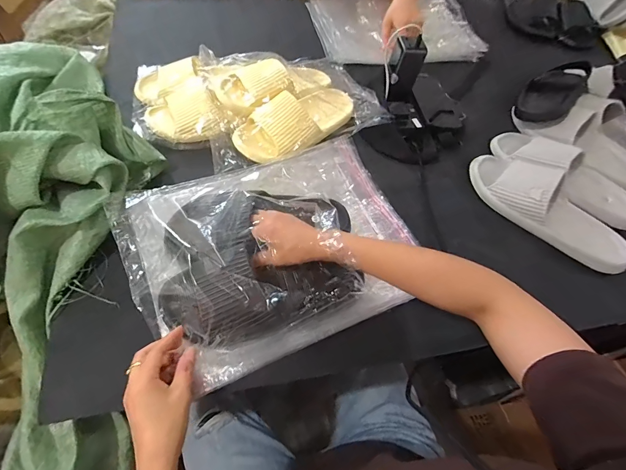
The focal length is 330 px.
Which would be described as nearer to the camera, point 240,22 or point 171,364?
point 171,364

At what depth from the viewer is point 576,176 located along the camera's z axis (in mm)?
669

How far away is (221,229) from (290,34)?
2.175ft

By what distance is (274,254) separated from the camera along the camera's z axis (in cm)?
40.9

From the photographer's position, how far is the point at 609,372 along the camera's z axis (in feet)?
0.988

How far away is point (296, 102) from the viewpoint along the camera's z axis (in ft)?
1.908

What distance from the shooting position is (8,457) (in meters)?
0.455

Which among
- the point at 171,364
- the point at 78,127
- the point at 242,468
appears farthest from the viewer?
the point at 242,468

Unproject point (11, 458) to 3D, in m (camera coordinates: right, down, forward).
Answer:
(-0.429, 0.316, 0.453)

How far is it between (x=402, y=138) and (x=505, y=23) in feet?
2.435

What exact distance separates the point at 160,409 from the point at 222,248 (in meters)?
0.173

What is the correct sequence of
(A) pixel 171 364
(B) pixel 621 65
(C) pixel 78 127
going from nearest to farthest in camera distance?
(A) pixel 171 364
(C) pixel 78 127
(B) pixel 621 65

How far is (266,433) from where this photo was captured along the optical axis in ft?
2.092

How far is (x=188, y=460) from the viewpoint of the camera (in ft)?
1.913

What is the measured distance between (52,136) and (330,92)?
0.472 metres

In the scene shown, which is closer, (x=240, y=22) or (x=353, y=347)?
(x=353, y=347)

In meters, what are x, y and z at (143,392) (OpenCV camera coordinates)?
(-0.169, 0.155, 0.326)

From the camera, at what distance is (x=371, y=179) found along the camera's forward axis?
611 millimetres

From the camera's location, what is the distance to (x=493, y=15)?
3.546 feet

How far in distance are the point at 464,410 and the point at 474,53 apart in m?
1.044

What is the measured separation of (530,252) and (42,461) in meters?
0.803

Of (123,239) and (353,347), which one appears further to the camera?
(353,347)

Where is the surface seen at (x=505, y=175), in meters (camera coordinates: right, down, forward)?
(0.336, -0.106, 0.620)
